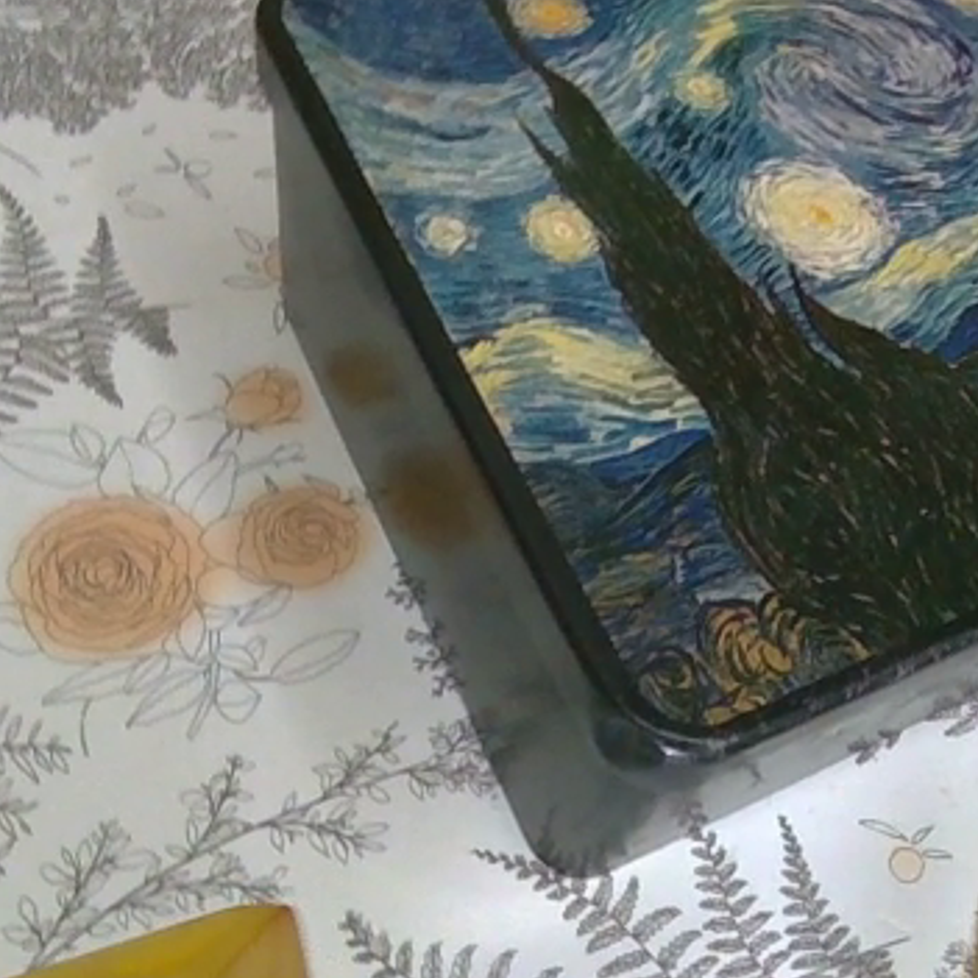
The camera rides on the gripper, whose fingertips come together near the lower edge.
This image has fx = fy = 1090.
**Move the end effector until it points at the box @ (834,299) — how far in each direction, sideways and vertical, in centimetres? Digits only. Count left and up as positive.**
(-3.8, 2.5)

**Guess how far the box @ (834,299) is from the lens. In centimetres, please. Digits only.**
20.6

